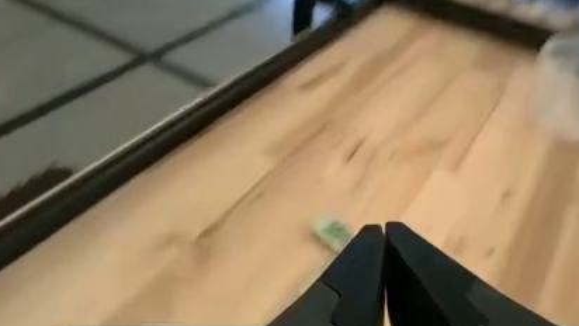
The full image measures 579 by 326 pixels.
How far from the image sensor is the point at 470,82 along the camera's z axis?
573mm

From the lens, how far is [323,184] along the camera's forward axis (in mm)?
433

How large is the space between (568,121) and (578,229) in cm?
14.0

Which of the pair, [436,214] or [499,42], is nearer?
[436,214]

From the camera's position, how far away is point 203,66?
7.087 feet

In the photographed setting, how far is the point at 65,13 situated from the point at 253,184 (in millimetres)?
2507

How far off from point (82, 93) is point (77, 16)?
73.5cm

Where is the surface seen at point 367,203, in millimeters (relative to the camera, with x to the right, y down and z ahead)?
(72, 37, 415)

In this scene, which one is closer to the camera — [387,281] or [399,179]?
[387,281]

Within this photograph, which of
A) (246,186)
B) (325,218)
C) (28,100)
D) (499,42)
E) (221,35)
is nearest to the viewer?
(325,218)

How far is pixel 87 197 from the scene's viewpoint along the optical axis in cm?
40.7

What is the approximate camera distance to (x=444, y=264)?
0.078 m

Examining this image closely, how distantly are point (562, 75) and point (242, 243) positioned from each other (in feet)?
1.202

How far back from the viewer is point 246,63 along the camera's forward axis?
217.9 centimetres

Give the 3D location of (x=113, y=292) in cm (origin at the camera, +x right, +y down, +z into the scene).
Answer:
(-12.7, 9.5, 34.9)

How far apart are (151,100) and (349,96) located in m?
1.568

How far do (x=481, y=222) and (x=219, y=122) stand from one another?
286 millimetres

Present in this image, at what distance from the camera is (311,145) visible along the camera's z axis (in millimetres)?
475

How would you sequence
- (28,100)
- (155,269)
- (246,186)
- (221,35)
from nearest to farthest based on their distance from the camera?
(155,269)
(246,186)
(28,100)
(221,35)

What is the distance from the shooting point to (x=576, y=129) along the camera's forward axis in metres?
0.472

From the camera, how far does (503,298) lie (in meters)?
0.065

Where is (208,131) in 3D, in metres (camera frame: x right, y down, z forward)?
(-0.082, -0.033, 0.488)

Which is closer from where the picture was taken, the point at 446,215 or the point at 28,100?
the point at 446,215
